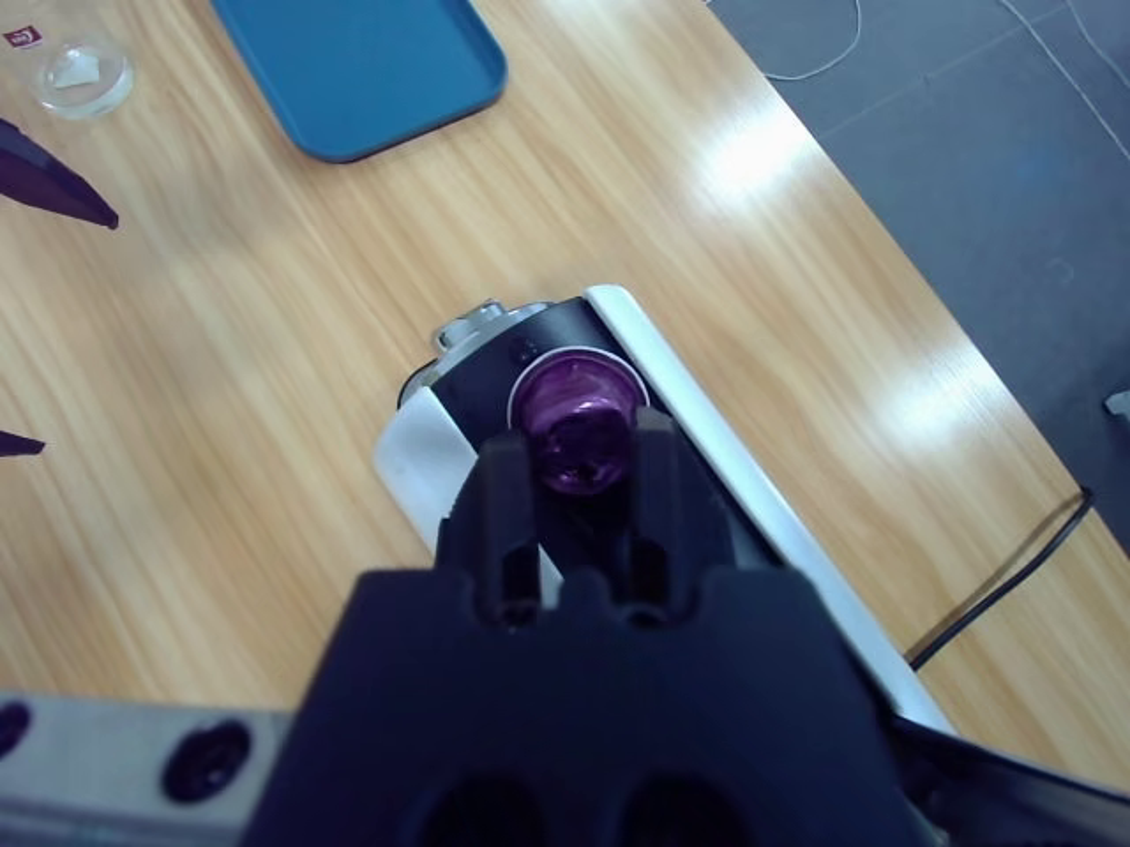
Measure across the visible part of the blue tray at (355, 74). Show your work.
Physical size ~ 17.2 cm
Opposite edges: (258, 81), (504, 81)
Apparent size = 504 - 258 = 246 px
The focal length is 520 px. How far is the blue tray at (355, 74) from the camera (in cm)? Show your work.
Depth = focal length * physical size / apparent size = 520 * 17.2 / 246 = 36.4 cm
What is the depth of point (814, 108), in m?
1.346
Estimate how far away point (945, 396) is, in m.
0.405
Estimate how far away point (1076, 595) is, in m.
0.392
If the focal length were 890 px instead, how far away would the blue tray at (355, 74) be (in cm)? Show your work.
Depth = focal length * physical size / apparent size = 890 * 17.2 / 246 = 62.2 cm
